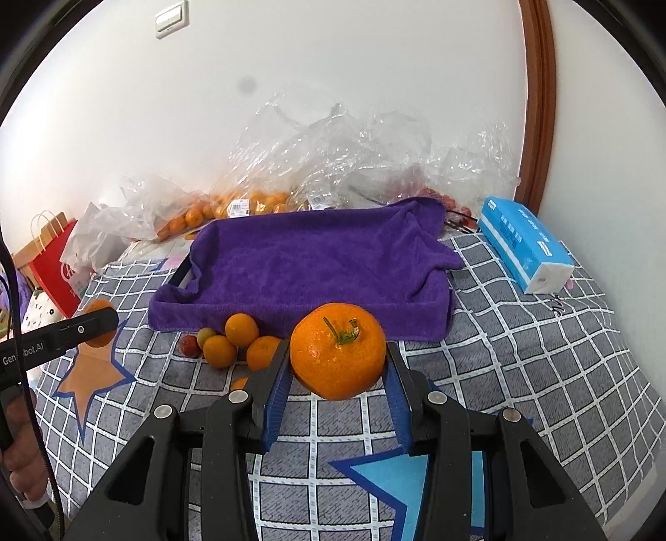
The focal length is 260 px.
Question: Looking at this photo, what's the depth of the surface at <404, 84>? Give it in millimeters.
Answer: 375 mm

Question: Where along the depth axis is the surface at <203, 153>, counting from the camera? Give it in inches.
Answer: 18.1 in

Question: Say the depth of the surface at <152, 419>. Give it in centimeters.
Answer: 5.6 cm

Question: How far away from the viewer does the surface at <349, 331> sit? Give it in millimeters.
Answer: 101 mm

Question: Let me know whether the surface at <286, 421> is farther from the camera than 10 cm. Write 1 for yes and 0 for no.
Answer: 1

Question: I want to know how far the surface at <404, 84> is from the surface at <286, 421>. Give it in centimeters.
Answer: 56.1 cm

